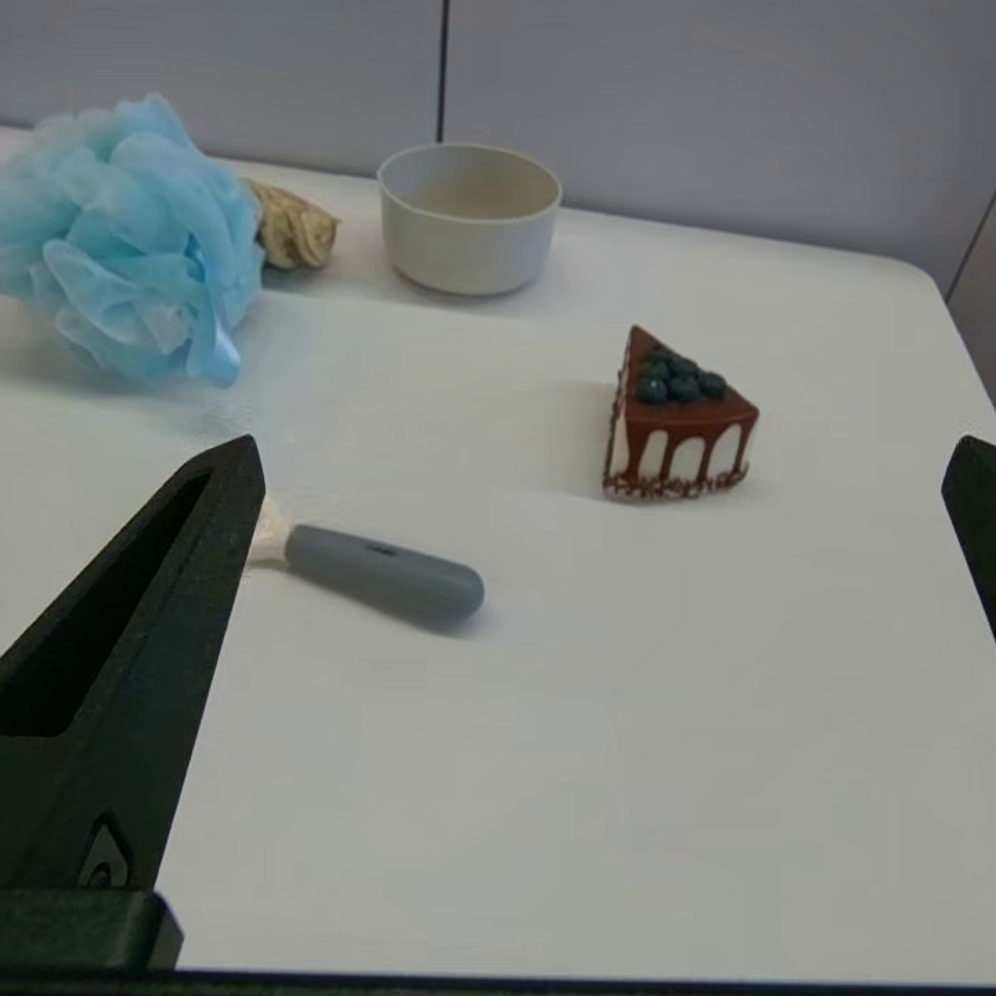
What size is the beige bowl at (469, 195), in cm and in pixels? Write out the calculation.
Actual size ≈ 10.5 cm
Opposite edges: (382, 219), (554, 219)
Size in the image = 554 - 382 = 172 px
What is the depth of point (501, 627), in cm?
38.5
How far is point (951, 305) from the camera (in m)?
0.707
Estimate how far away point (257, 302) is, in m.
0.556
